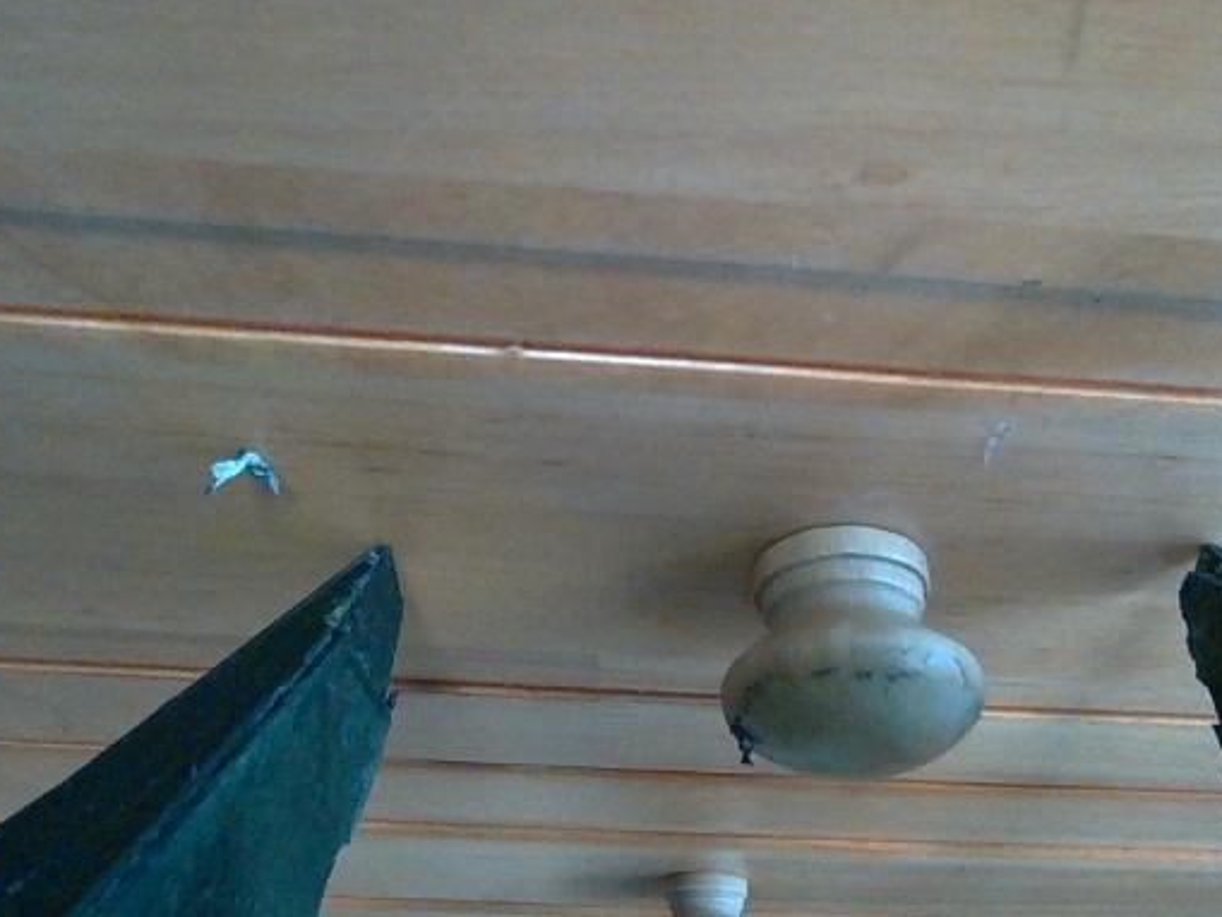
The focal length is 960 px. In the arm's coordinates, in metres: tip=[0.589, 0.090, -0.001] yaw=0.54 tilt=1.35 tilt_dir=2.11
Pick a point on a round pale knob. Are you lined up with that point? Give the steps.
Round pale knob: at (853, 661)
Spot straight below the gripper: (773, 566)
Offset right in the image ≈ 0.005 m
Offset up in the image ≈ -0.015 m
Image right, in the arm's axes = (cos(yaw), sin(yaw)) = (cos(0.54), sin(0.54)) = (0.858, 0.514)
Image up, in the arm's axes = (-sin(yaw), cos(yaw)) = (-0.514, 0.858)
Move = offset right · image right + offset up · image up = 0.005 · (0.858, 0.514) + (-0.015) · (-0.514, 0.858) = (0.012, -0.010) m
Goal = tip + move = (0.589, 0.090) + (0.012, -0.010) = (0.601, 0.080) m
Distance to move = √(0.012² + (-0.010)²) = 0.016 m
Lined up (within 0.02 m)? 0.016 < 0.02, so yes
